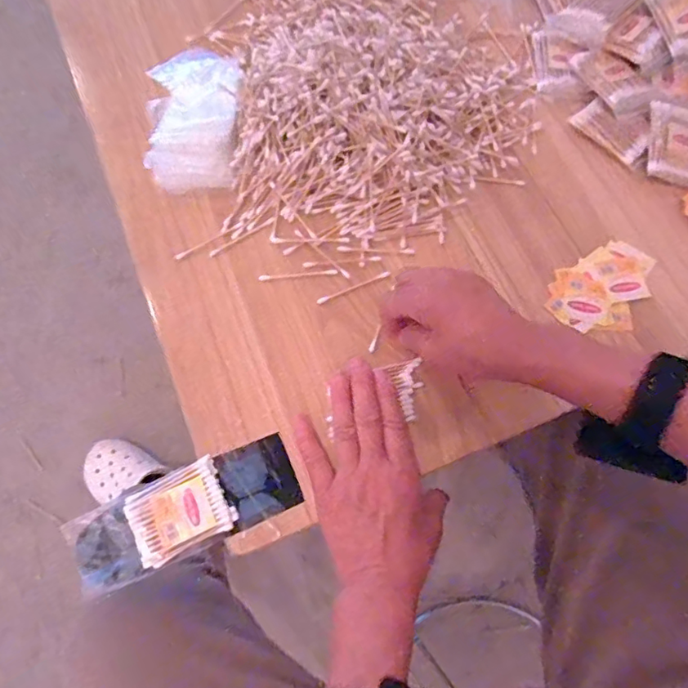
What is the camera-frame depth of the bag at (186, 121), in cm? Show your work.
Edge pixels: (193, 49), (187, 192)
Real span across the view ≈ 14.4 cm
Apparent span = √((193 − 187)² + (192 − 49)²) = 143 px
Focal length ≈ 520 px
Distance from the camera = focal length × real span ÷ apparent span = 520 × 14.4 ÷ 143 = 52.4 cm
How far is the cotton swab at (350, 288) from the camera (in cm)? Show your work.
Edge pixels: (316, 303), (390, 273)
Real span across the view ≈ 7.3 cm
Apparent span = √((390 − 316)² + (303 − 273)²) = 80 px
Distance from the camera = focal length × real span ÷ apparent span = 520 × 7.3 ÷ 80 = 47.5 cm
